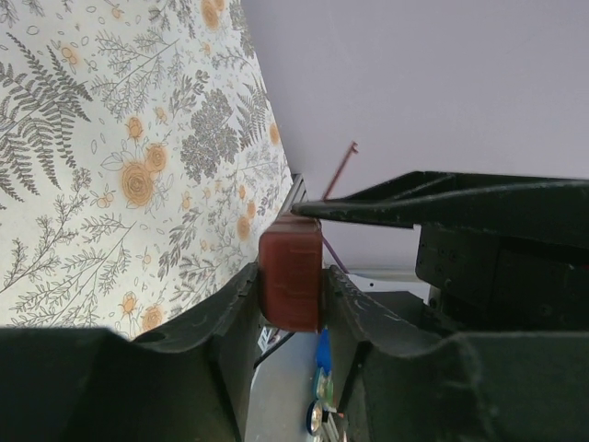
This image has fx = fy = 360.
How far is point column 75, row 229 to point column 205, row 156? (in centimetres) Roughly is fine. It comes to 21cm.
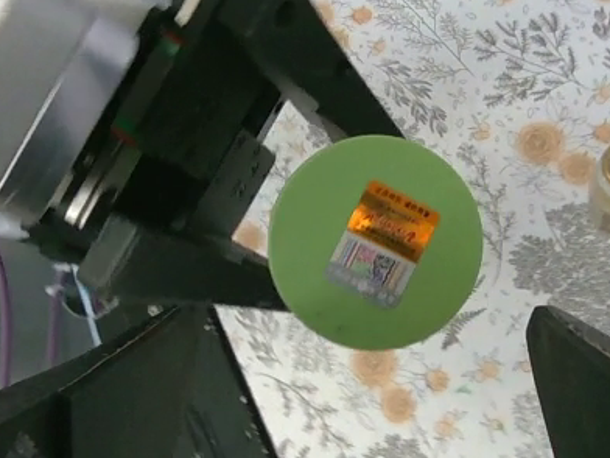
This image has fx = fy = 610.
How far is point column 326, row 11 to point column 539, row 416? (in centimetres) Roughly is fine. It comes to 45cm.
